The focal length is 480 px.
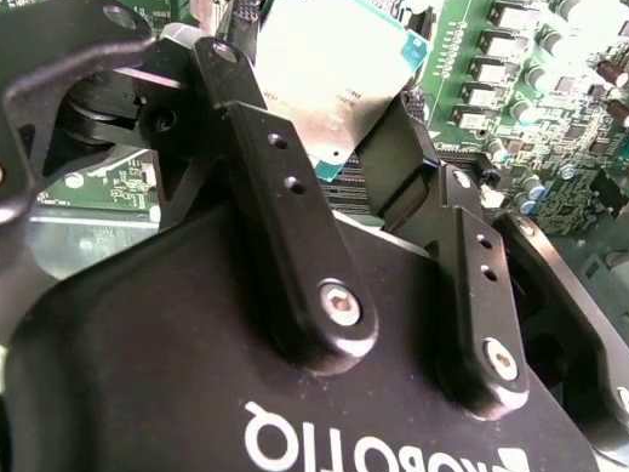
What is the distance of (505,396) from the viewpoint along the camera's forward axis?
0.074 metres

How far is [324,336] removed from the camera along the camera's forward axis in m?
0.065

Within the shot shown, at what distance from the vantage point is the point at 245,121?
93 mm

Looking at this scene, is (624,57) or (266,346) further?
(624,57)

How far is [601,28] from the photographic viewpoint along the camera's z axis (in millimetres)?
187

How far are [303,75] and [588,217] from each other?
181mm

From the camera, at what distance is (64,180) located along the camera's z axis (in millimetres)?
210

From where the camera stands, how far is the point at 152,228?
223 millimetres

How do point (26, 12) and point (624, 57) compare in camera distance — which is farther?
point (624, 57)

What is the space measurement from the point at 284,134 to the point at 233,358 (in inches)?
1.95

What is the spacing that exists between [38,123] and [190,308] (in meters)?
0.051

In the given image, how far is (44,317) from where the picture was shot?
0.060 meters

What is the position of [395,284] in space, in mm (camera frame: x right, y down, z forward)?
(15, 9, 91)

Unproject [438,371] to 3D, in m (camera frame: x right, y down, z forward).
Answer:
(0.020, 0.023, 0.080)

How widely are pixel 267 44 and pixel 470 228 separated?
82 millimetres

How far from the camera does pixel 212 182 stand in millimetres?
99

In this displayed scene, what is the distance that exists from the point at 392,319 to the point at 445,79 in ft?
0.468

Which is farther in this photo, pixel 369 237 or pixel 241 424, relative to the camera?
pixel 369 237

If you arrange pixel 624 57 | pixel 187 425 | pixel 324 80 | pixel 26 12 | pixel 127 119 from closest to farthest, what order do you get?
pixel 187 425 < pixel 26 12 < pixel 127 119 < pixel 324 80 < pixel 624 57

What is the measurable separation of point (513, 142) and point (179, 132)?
0.158 metres

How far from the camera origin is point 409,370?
0.251 ft

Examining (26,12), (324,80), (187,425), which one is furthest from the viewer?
(324,80)

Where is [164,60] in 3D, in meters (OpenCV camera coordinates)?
(-0.036, -0.043, 0.116)
